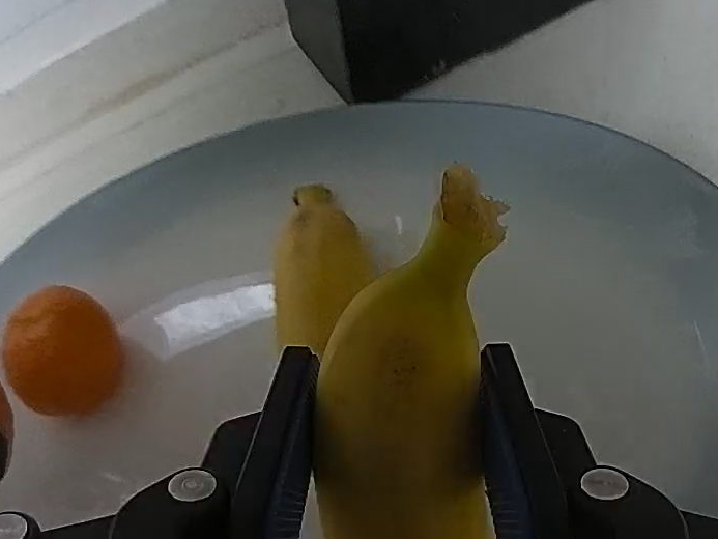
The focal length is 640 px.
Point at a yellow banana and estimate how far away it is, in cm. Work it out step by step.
Location: (319, 266)
Endpoints: (273, 269), (374, 269)
Size in pixels = 374 - 273 = 101 px
True size ~ 3.1 cm
Distance = focal length * true size / size in pixels = 640 * 3.1 / 101 = 19.6 cm
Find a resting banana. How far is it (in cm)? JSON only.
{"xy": [399, 462], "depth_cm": 9.4}
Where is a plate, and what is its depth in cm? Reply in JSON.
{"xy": [647, 308], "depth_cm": 17.5}
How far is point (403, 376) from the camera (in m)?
0.099
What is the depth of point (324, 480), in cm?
10.0
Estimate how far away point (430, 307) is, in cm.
10.4
